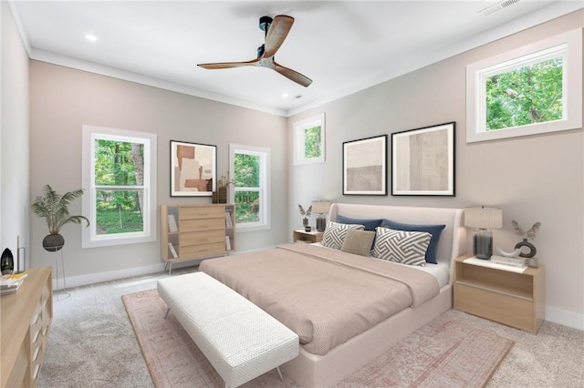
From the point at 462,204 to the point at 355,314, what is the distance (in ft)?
7.26

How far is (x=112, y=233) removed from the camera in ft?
13.2

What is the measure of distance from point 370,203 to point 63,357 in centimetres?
382

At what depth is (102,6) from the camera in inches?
102

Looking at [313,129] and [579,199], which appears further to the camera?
[313,129]

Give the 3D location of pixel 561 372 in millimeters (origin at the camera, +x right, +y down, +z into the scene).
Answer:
(1865, 1240, 1871)

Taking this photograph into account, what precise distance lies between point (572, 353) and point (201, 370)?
281 cm

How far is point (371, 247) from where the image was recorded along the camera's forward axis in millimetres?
3352

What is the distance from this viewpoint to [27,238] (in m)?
3.24

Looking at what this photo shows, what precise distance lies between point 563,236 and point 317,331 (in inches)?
102

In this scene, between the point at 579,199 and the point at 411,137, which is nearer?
the point at 579,199

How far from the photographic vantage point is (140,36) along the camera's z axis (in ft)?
10.1

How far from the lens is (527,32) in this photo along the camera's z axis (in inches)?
108

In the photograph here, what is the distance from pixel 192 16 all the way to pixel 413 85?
2.85 m

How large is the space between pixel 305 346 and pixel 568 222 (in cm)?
271

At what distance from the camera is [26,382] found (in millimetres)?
1452

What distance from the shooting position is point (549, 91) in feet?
8.91

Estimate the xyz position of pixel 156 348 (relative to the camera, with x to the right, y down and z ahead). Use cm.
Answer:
(-108, 124, 216)

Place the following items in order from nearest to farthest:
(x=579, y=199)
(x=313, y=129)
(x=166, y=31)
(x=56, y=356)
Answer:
(x=56, y=356)
(x=579, y=199)
(x=166, y=31)
(x=313, y=129)

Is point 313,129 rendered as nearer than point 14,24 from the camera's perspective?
No

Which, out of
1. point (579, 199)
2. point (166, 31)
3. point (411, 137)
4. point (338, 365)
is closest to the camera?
point (338, 365)

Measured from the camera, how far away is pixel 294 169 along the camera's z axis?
5.73 meters

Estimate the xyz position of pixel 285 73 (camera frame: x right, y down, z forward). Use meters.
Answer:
(-0.07, -1.29, 2.89)
